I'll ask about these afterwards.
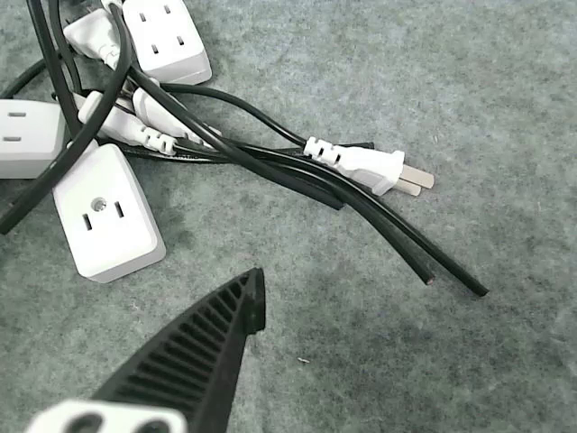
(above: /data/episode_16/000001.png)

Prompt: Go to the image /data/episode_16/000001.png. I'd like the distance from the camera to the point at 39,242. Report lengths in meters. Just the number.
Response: 0.172

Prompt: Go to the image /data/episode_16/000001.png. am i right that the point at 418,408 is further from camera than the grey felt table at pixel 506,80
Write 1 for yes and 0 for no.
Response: 0

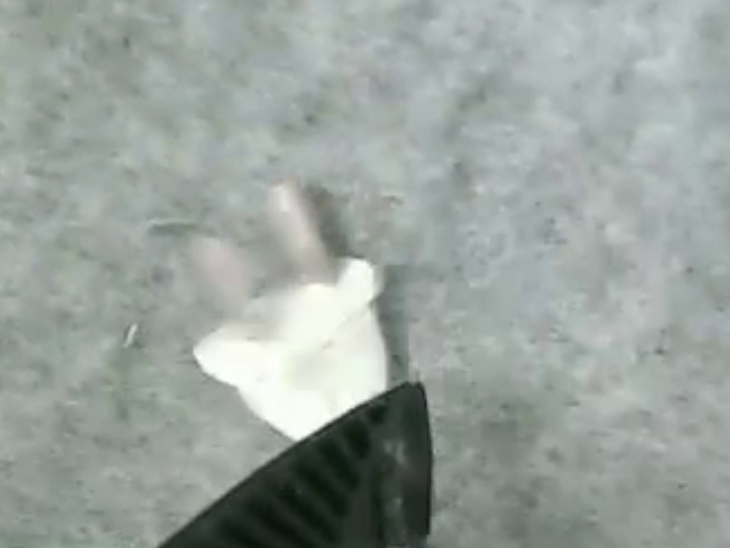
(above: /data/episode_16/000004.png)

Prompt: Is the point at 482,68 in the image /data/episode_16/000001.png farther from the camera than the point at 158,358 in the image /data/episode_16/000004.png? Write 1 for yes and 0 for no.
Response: 1

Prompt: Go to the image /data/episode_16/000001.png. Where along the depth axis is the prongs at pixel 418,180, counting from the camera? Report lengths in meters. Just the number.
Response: 0.179

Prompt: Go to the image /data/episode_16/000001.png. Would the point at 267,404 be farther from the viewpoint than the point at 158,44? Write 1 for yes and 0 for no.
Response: 0

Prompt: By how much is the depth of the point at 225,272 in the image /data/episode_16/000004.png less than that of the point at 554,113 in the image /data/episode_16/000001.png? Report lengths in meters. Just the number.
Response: 0.045

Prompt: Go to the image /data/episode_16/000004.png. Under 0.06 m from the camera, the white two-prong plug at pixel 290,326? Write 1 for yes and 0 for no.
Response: 0

